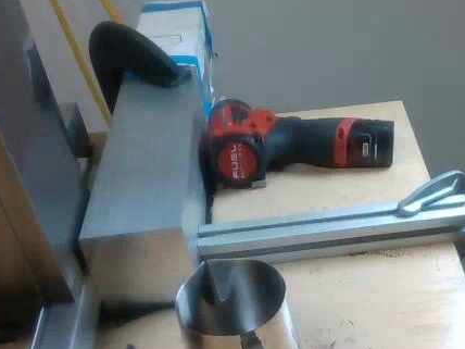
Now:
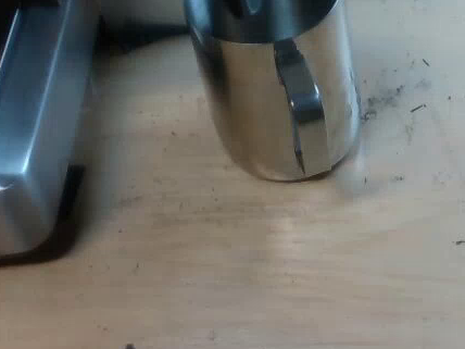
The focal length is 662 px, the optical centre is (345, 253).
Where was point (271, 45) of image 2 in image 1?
[238, 336]
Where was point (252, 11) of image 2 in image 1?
[222, 300]
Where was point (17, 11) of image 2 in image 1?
[43, 308]
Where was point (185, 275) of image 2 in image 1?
out of view
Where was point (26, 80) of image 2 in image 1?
out of view
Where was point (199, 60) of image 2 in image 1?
[185, 343]
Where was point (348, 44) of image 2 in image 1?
[291, 322]
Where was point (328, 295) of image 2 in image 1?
out of view
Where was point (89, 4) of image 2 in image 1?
[95, 295]
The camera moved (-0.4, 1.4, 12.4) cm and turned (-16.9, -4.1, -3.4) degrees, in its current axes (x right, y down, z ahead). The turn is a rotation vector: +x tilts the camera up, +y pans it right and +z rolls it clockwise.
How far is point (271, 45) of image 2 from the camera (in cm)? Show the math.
Match in image 1: (238, 336)
Lens distortion: small
With the camera's turn undone = (238, 336) rotated by (16.9, 4.1, 3.4) degrees = (287, 134)
Shift in y = 134 - 45 = 89 px
Pixels from centre = 134 - 253 = -119 px
Depth = (focal length * move down - pixels from centre * move ahead) / shift = (662 * 1.4 - (-119) * 12.4) / 89 = (926.8 - (-1475.6)) / 89 = 2402.4 / 89 = 27.0 cm
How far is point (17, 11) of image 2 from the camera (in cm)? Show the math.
Match in image 1: (43, 308)
Lens distortion: small
With the camera's turn undone = (43, 308) rotated by (16.9, 4.1, 3.4) degrees = (96, 95)
Shift in y = 95 - 11 = 84 px
Pixels from centre = 95 - 253 = -158 px
Depth = (focal length * move down - pixels from centre * move ahead) / shift = (662 * 1.4 - (-158) * 12.4) / 84 = (926.8 - (-1959.2)) / 84 = 2886 / 84 = 34.4 cm
